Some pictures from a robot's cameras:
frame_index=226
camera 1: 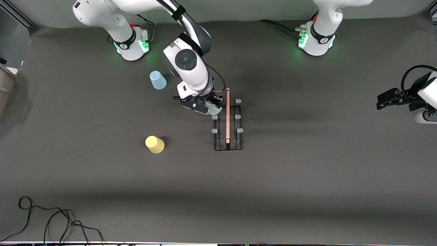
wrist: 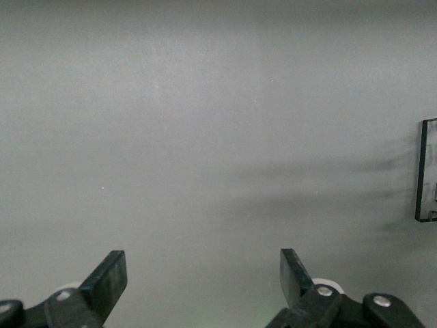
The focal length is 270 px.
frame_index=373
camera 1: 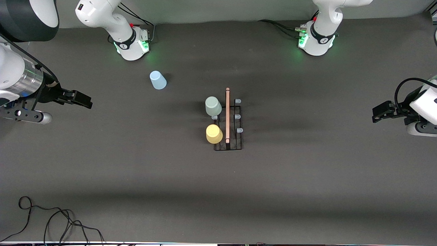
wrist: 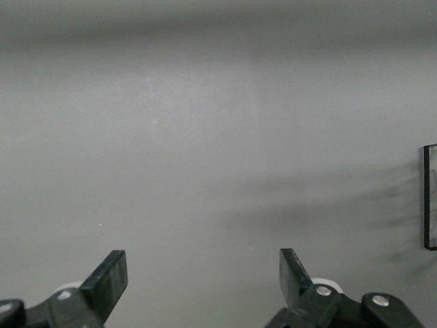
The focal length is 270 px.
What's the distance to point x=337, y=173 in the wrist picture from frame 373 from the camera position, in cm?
~54.9 cm
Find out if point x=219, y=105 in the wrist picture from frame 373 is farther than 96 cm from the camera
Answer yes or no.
no
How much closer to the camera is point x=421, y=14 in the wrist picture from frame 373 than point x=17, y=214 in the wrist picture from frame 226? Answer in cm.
9.1 cm
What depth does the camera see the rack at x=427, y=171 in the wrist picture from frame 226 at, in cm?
~56.7 cm
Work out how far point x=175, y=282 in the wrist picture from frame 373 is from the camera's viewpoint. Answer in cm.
~58.6 cm
